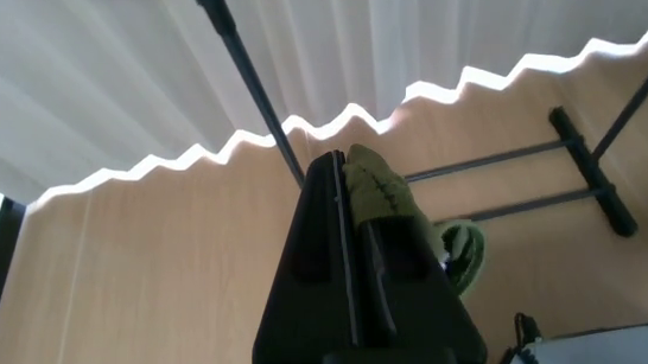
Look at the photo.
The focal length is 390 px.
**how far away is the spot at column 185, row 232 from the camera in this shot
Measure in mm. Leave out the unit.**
1241

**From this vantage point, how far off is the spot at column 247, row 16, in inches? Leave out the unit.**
37.2

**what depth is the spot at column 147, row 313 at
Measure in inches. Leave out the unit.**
44.6

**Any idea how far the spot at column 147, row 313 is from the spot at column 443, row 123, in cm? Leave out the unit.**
107.2

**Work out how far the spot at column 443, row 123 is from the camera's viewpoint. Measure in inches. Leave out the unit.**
49.3

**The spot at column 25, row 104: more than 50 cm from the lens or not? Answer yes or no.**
yes

